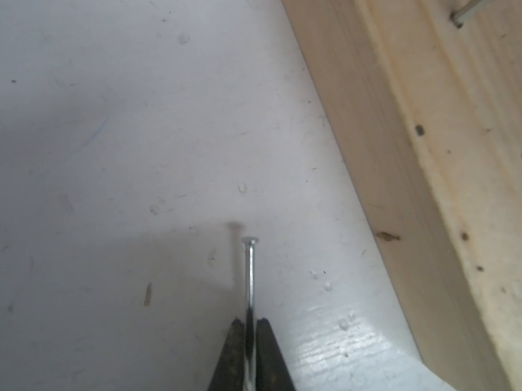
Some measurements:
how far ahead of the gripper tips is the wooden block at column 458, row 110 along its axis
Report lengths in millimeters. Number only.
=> 16
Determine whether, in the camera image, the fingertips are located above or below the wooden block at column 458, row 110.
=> below
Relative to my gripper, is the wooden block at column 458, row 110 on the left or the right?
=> right
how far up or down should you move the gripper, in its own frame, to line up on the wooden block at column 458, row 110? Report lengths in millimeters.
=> up by 77
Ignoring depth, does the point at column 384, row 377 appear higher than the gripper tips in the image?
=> no
